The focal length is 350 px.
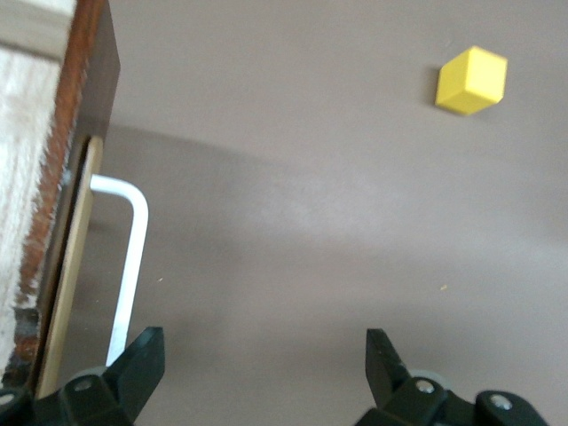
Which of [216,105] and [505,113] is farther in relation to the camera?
[505,113]

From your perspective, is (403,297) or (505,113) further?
(505,113)

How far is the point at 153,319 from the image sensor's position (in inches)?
12.32

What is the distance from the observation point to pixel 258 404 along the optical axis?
1.093 feet

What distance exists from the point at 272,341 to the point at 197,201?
0.157m

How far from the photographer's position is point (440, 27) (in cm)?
43.3

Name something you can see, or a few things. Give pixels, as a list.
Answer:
- handle (129, 257)

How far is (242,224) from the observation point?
34.3 centimetres

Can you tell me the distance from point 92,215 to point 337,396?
0.299m

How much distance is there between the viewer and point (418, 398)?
9.9cm

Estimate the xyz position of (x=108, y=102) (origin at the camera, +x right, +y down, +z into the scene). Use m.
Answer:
(-0.101, -0.065, 0.193)

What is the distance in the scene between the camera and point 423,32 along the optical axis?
0.425 meters

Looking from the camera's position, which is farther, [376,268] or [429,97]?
[429,97]

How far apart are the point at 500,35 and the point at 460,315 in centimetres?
37.6

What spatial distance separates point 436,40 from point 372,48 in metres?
0.095

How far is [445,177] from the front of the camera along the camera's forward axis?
0.417m

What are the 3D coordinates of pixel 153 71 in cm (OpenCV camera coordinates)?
(-12.9, -14.0, 32.9)

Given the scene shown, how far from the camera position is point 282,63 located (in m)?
0.368
